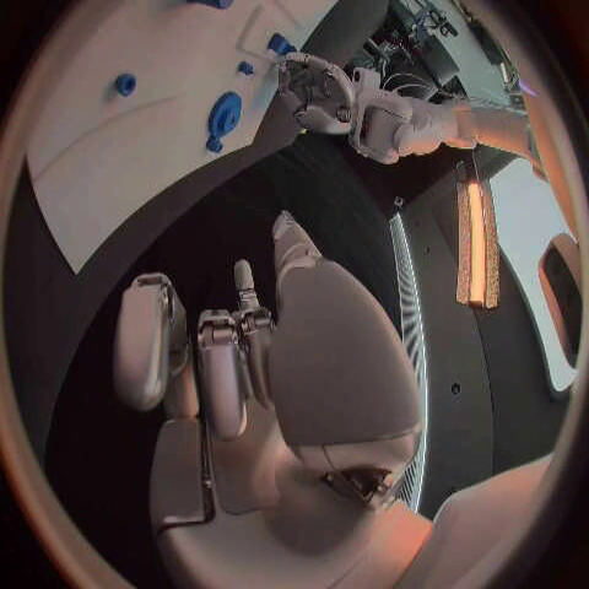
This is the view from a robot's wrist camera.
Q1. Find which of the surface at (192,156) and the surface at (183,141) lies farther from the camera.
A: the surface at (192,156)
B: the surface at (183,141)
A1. A: the surface at (192,156)

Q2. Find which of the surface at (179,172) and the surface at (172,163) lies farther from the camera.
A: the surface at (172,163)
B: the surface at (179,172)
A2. B: the surface at (179,172)

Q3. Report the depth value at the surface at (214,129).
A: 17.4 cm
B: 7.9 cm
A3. A: 17.4 cm

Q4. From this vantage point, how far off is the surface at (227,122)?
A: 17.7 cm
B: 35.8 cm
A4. A: 17.7 cm

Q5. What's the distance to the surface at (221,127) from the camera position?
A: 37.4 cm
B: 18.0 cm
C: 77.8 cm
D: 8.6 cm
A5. B: 18.0 cm

